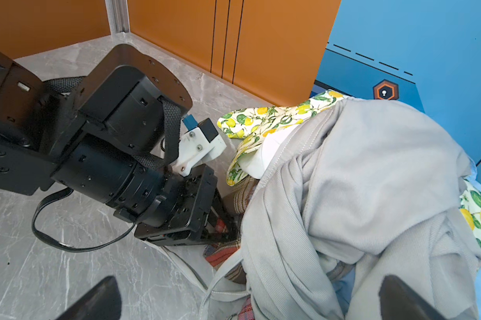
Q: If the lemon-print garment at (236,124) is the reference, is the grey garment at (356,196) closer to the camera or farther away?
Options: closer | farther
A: closer
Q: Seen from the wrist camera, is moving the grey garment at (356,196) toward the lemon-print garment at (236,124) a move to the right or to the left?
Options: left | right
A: left
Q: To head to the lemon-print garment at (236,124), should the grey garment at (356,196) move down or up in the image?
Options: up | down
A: up
